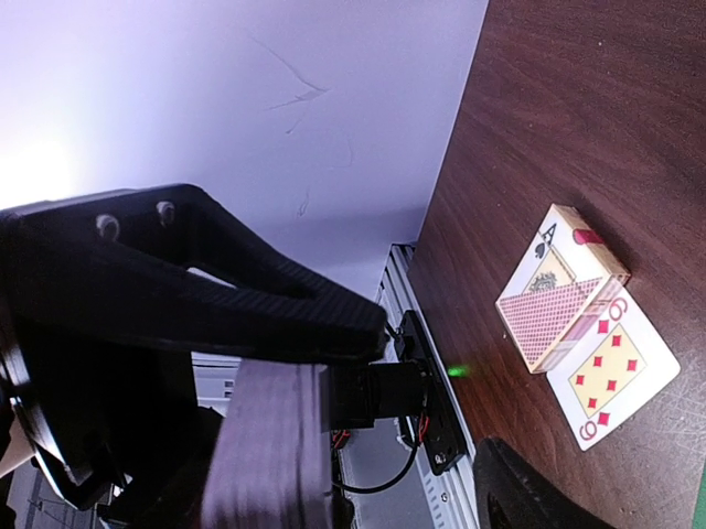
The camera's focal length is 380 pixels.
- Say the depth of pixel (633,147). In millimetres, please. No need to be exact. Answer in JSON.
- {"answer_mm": 165}
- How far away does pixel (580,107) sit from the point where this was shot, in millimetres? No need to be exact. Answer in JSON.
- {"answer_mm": 203}
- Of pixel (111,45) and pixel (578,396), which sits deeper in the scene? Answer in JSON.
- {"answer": "pixel (111,45)"}
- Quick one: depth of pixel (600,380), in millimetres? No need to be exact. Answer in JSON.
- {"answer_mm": 183}
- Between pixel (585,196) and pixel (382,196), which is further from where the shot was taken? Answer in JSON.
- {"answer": "pixel (382,196)"}
